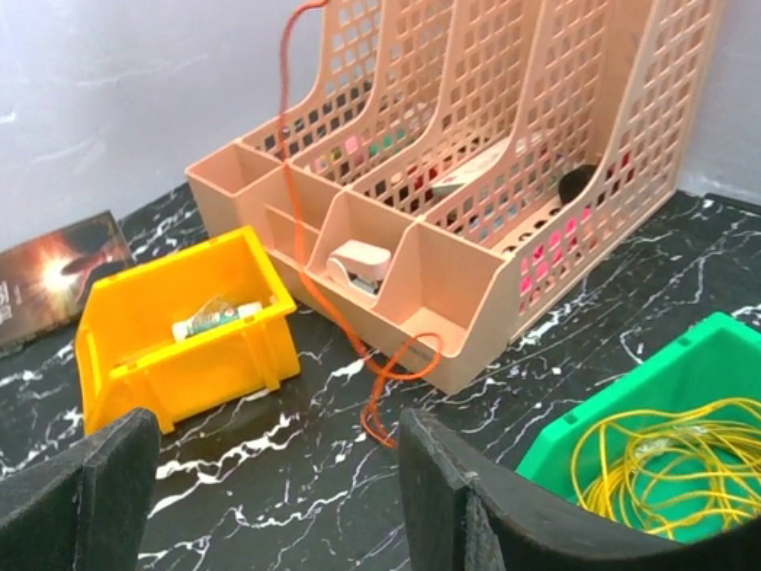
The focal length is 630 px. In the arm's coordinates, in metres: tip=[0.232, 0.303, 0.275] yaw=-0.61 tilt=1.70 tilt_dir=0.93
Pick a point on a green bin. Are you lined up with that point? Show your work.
Green bin: at (707, 358)
Going straight down, the gripper lands: below the image
Gap right in the image ≈ 0.215 m
Gap up in the image ≈ 0.167 m
Image right, in the arm's axes = (cos(yaw), sin(yaw)) = (cos(-0.61), sin(-0.61)) = (0.820, -0.573)
Image up, in the arm's axes = (-sin(yaw), cos(yaw)) = (0.573, 0.820)
Move = gap right · image right + gap up · image up = 0.215 · (0.820, -0.573) + 0.167 · (0.573, 0.820) = (0.272, 0.014) m
Goal = tip + move = (0.232, 0.303) + (0.272, 0.014) = (0.504, 0.317) m
Length of the move = √(0.272² + 0.014²) = 0.272 m
Lined up (within 0.02 m)? 0.272 ≥ 0.02, so no
